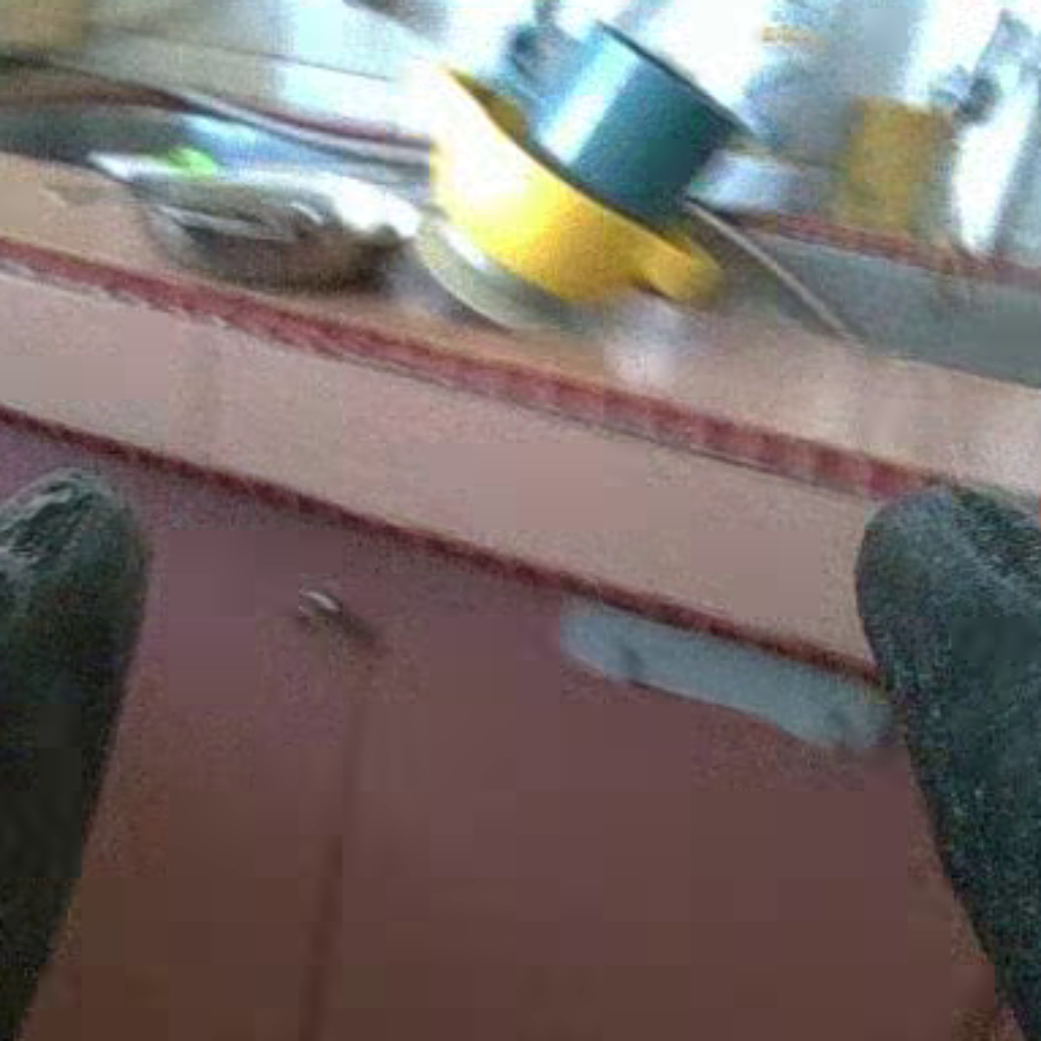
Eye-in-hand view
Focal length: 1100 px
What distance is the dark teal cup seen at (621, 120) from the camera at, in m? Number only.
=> 0.410
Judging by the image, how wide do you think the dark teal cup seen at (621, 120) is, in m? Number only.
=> 0.069
